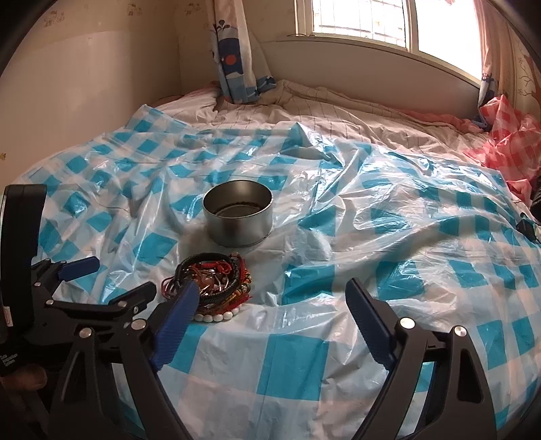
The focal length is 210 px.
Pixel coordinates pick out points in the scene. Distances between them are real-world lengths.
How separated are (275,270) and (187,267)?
0.335 feet

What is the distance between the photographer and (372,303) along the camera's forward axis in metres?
0.083

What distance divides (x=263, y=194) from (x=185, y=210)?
0.433ft

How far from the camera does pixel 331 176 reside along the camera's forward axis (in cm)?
40.4

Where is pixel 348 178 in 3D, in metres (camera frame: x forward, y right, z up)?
(0.389, 0.152, 0.098)

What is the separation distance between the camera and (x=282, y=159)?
1.586ft

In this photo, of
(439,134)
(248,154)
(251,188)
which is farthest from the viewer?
(439,134)

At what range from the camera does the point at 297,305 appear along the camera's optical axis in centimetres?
19.6

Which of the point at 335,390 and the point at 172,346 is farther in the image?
the point at 335,390

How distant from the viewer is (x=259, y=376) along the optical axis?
5.04 inches

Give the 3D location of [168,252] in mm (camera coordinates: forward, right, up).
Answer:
(261, -142, -35)

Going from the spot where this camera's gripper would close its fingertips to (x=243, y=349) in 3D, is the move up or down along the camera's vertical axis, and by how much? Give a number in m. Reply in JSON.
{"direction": "down", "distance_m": 0.061}

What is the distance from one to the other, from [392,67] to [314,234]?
1112 mm

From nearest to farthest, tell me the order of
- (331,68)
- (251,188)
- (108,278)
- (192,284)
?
(192,284), (108,278), (251,188), (331,68)

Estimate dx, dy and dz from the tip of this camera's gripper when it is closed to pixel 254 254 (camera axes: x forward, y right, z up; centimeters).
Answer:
(12.6, -2.2, 0.3)

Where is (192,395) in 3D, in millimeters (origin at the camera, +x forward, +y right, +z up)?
(112, -60, -129)

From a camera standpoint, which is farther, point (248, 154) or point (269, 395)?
point (248, 154)

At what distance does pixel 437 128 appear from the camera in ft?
2.337

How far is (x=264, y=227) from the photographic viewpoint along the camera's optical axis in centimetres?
27.8

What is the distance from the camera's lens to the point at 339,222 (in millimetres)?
288

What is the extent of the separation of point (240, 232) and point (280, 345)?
0.488 feet

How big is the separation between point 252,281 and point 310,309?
7.6 centimetres

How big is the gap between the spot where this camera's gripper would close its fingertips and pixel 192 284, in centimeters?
5.1

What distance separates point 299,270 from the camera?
236 mm

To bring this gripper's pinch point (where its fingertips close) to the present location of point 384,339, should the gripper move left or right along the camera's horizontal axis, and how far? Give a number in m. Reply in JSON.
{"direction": "right", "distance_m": 0.043}

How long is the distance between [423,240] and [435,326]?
5.18 inches
